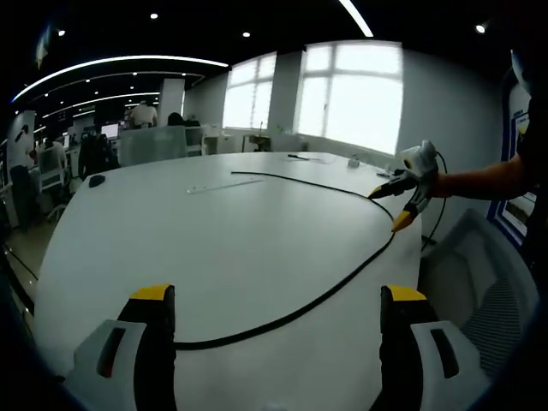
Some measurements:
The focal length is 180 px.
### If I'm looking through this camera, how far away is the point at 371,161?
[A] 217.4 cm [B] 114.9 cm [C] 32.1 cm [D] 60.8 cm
[A] 217.4 cm

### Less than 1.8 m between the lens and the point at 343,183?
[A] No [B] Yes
[B] Yes

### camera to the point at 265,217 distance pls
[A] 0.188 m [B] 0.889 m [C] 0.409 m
[C] 0.409 m

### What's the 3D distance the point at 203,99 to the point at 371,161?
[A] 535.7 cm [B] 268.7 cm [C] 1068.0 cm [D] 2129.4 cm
[A] 535.7 cm

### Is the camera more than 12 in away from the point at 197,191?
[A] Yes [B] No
[A] Yes

